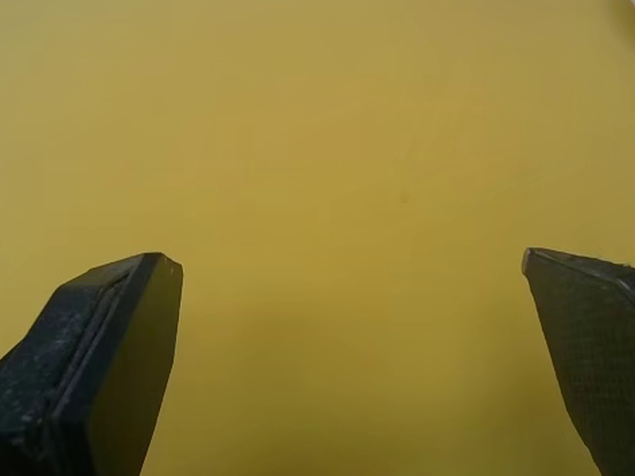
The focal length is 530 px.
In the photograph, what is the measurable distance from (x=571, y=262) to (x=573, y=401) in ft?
0.072

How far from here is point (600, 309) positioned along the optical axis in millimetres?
78

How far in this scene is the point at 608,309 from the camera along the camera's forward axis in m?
0.075

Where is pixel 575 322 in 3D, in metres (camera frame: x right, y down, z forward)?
(0.041, 0.013, 0.085)

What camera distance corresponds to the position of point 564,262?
89 mm

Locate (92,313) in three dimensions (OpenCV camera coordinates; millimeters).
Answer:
(-30, 10, 68)

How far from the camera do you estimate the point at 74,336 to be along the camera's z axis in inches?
2.53

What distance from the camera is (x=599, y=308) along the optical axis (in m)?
0.077

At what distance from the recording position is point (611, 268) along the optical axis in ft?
0.265

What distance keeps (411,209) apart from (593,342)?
0.081m

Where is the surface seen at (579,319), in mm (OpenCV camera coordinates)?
(40, 13, 84)

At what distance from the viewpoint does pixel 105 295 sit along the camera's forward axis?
72 millimetres

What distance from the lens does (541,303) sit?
3.78 inches

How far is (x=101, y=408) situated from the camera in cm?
6.0
